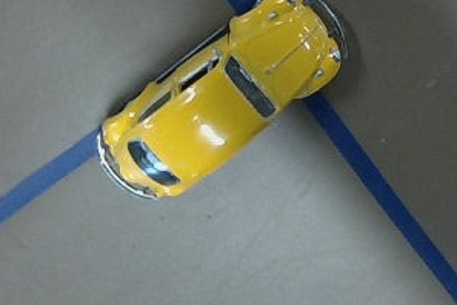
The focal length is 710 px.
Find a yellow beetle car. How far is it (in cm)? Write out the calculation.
Location: (277, 53)
Edge pixels: (113, 178), (331, 11)
Apparent span = sqrt((331 - 113)^2 + (178 - 11)^2) = 275 px
Physical span ≈ 12.4 cm
Distance = focal length * physical span / apparent span = 710 * 12.4 / 275 = 32.0 cm
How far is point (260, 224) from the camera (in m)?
0.34
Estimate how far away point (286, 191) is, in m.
0.34
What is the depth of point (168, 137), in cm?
29.2
